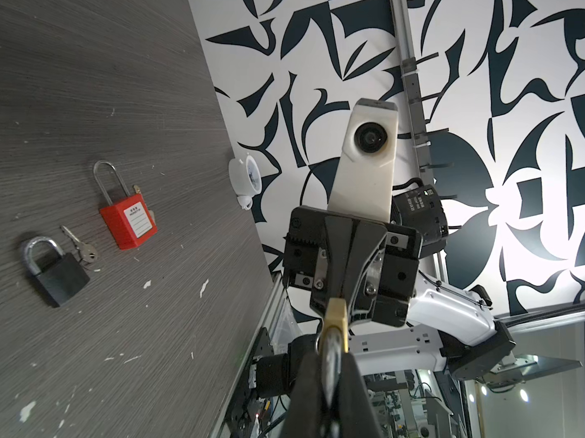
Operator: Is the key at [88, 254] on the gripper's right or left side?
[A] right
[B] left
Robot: B
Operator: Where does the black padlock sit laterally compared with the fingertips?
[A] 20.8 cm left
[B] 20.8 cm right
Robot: A
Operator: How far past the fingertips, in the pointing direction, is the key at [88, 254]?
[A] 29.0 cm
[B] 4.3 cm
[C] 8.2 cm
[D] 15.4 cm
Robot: D
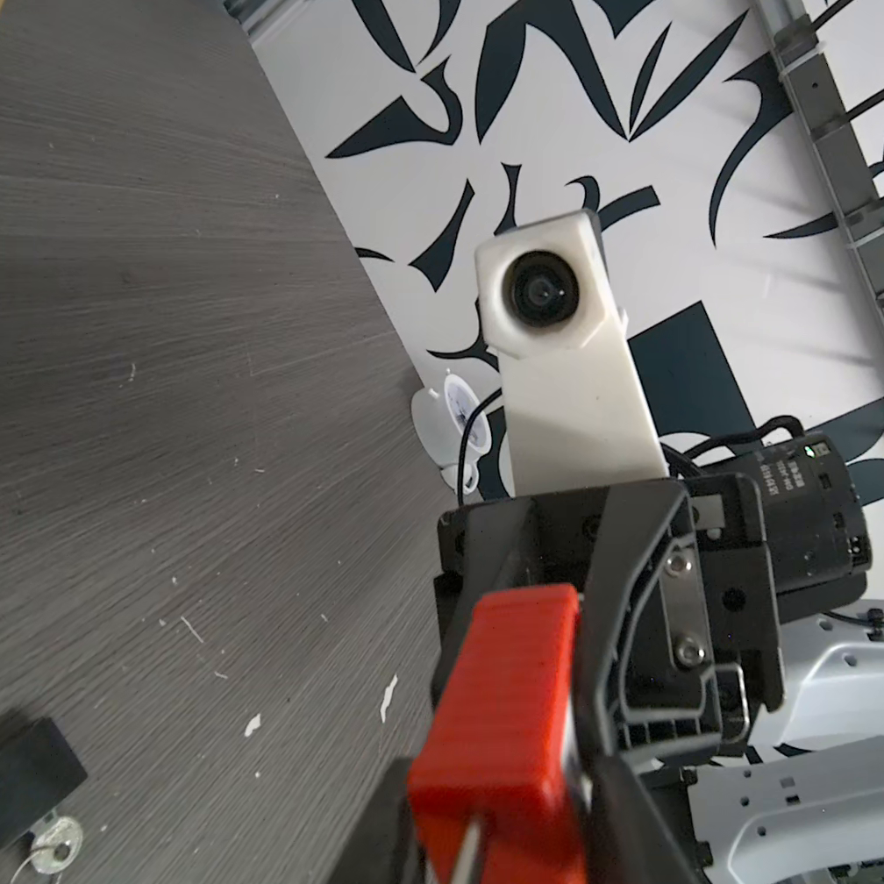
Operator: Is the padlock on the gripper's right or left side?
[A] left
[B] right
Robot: A
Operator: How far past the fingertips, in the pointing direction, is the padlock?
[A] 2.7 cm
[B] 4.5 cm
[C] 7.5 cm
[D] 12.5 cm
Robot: C
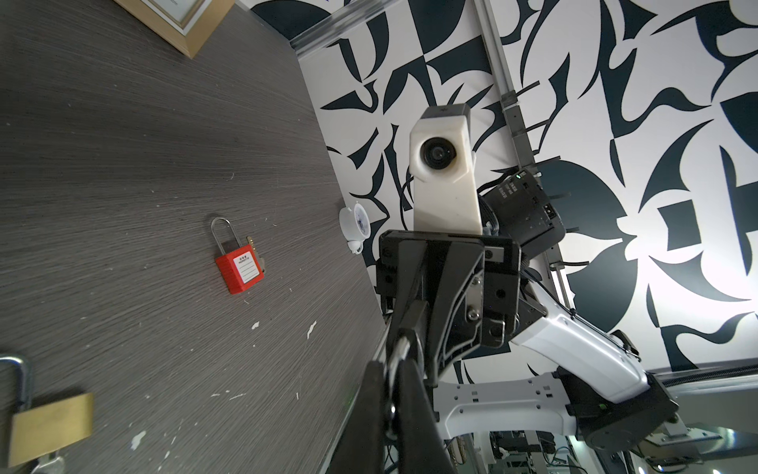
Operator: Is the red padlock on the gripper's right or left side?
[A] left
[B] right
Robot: A
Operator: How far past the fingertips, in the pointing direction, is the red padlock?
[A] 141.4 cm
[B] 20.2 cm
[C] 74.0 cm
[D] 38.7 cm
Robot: B
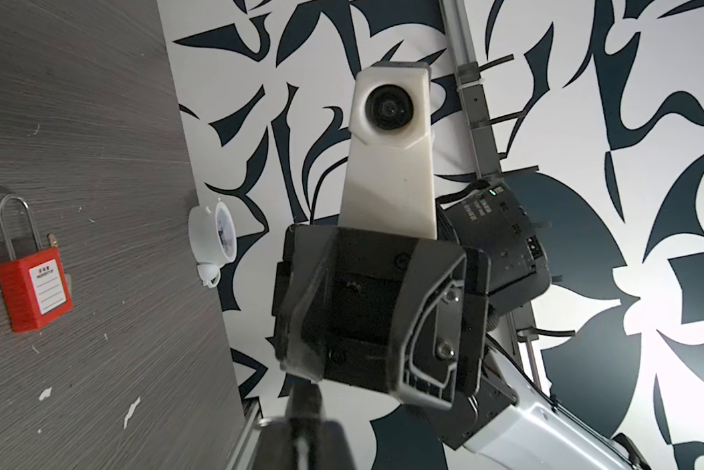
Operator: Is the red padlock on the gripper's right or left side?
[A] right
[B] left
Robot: B
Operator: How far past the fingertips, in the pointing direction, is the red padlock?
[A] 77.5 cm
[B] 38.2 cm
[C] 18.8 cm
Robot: C
